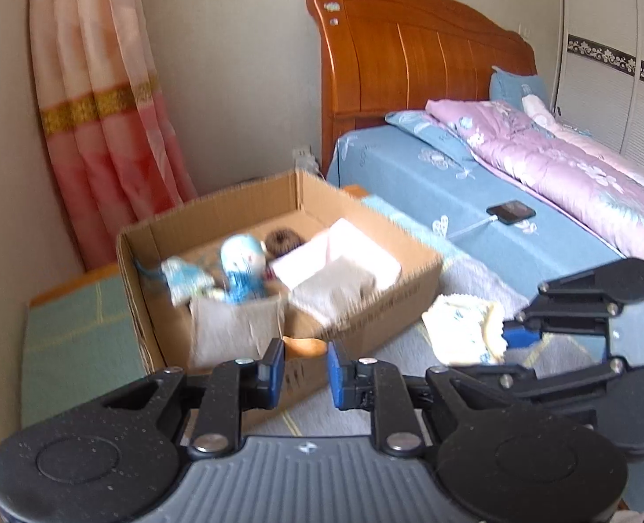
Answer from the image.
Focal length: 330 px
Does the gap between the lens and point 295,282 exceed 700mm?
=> No.
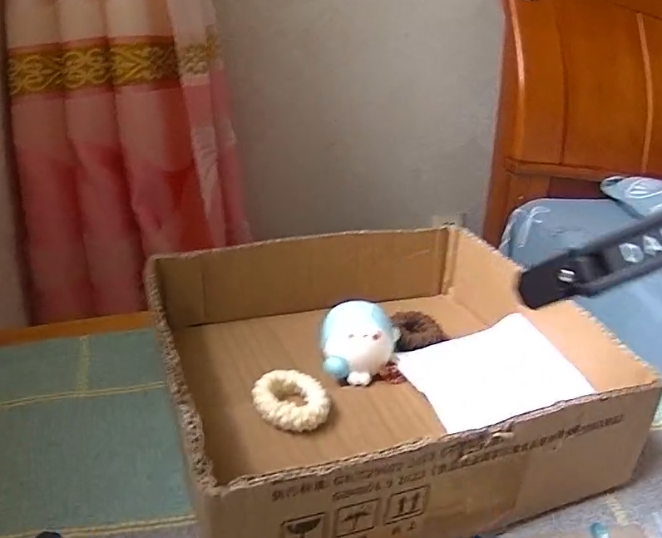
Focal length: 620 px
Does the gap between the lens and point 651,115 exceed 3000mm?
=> No.
